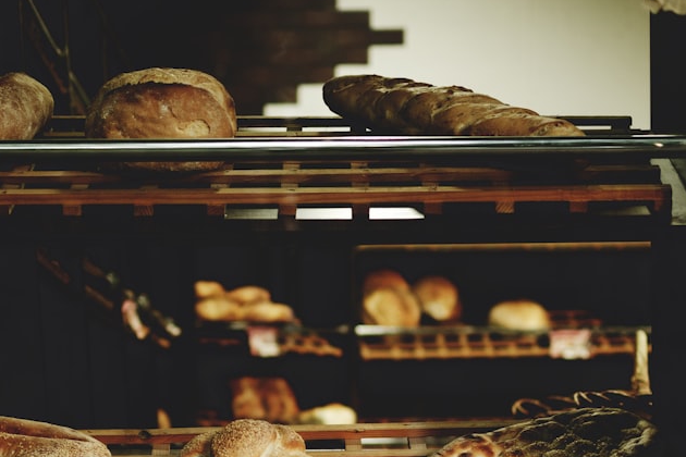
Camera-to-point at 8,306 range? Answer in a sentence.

The point at 8,306 sits 5.5 ft from the camera.

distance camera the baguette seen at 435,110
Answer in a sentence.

The range from the camera to the baguette seen at 435,110 is 4.2 ft.

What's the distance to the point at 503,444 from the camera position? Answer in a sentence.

From the viewpoint of this photo, the point at 503,444 is 4.1 ft away.

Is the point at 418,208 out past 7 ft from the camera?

no

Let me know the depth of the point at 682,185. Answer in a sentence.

The distance between the lens and the point at 682,185 is 3.8 ft.

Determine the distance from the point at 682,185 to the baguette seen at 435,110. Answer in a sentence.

The estimated distance from the baguette seen at 435,110 to the point at 682,185 is 0.9 ft.

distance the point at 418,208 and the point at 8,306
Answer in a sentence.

The vector from the point at 418,208 to the point at 8,306 has a length of 2.4 ft.

